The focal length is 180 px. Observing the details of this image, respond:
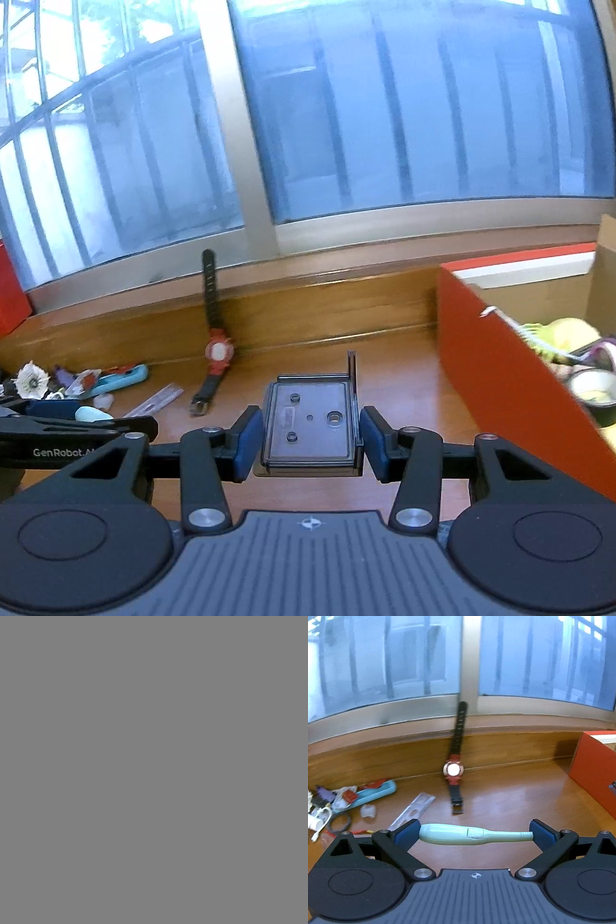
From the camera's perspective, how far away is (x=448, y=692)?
439 mm

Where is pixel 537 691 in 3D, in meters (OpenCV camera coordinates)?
(0.223, -0.239, 0.464)

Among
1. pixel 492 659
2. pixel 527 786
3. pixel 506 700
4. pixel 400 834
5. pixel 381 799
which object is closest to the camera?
pixel 400 834

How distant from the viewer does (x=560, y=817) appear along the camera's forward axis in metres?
0.28

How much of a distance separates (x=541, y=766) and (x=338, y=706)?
0.64 meters

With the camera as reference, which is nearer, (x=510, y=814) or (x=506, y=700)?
(x=510, y=814)

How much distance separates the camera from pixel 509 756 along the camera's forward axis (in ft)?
1.32

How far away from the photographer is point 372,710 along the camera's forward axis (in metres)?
0.41

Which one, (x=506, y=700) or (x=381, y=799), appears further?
(x=506, y=700)

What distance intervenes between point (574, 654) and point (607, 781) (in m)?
0.44

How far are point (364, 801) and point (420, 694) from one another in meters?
0.30

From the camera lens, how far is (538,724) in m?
0.41

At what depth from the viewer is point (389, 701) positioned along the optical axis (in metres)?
0.41

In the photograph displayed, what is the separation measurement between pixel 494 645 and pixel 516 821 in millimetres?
416

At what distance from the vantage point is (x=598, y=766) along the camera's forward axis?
292 millimetres

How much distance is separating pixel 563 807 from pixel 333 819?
1.469 feet

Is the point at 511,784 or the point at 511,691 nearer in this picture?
the point at 511,784

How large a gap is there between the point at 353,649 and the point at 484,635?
0.38 m

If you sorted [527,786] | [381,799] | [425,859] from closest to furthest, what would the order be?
[425,859]
[381,799]
[527,786]

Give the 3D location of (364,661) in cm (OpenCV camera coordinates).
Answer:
(-29.5, -32.1, 39.2)

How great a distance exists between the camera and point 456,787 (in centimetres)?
34.1

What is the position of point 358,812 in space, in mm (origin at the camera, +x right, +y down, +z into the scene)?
(-199, 77, 291)

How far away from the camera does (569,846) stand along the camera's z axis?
0.229 ft
